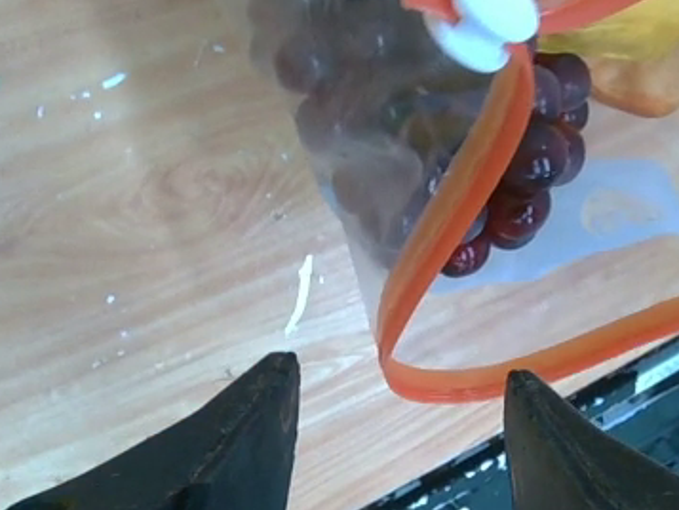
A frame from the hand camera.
| real distance the red zipper seen at (447, 233) to the small white slider seen at (489, 0) | 5.8 cm |
| the red zipper seen at (447, 233) camera depth | 15.9 cm |
| the spot at (674, 353) z-depth | 39.2 cm |
| est. distance the spot at (674, 353) to the spot at (350, 318) | 19.5 cm |
